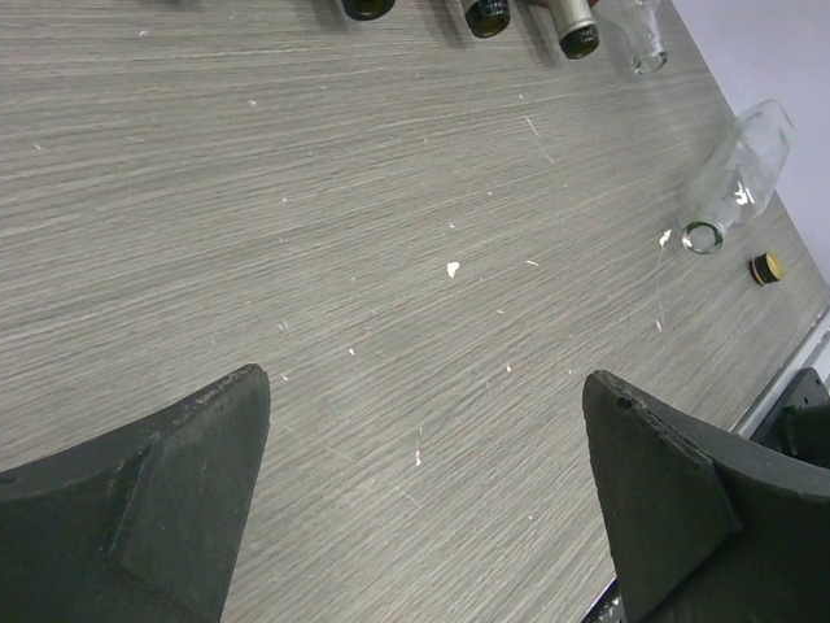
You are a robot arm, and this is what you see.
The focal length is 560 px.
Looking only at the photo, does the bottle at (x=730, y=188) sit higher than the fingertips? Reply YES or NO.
YES.

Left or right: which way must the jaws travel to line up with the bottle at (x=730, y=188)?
I'd say right.

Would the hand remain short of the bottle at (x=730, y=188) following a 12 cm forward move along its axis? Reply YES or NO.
YES

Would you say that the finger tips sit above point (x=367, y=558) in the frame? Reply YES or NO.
YES.

